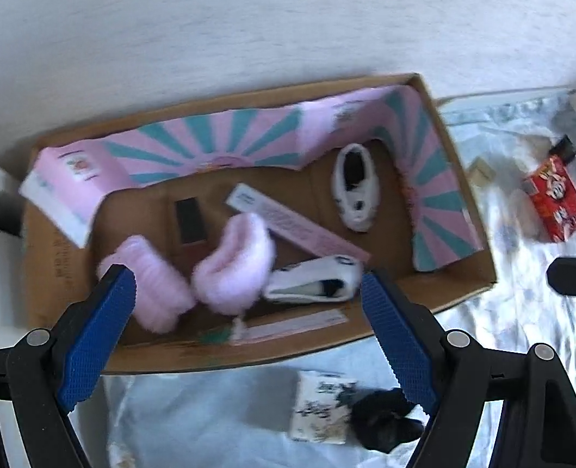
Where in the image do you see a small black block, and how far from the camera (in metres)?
[191, 220], 0.322 metres

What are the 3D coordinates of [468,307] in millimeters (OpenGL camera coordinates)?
(192, -80, -311)

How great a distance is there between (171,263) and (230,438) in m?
0.19

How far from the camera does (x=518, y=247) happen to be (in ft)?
1.07

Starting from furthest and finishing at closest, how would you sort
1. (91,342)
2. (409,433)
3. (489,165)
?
(489,165)
(409,433)
(91,342)

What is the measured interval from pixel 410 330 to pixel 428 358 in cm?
1.1

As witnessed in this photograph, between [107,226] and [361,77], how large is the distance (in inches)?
11.45

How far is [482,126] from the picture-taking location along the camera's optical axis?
0.36m

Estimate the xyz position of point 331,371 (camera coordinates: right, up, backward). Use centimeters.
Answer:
(4.4, -13.2, -30.1)

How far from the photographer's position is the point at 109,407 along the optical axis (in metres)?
0.28

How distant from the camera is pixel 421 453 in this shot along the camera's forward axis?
48 mm

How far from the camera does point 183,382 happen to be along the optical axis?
0.30 meters

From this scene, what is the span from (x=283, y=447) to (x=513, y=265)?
1.017 feet

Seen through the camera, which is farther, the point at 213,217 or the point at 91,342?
the point at 213,217

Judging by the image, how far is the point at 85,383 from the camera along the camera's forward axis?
6.8 cm

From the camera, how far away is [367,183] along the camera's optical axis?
0.31 metres

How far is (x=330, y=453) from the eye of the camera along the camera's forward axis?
27.7 cm

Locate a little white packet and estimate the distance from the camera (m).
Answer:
[323,409], 0.289 m

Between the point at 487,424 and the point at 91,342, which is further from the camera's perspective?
the point at 487,424

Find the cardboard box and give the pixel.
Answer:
[481,262]
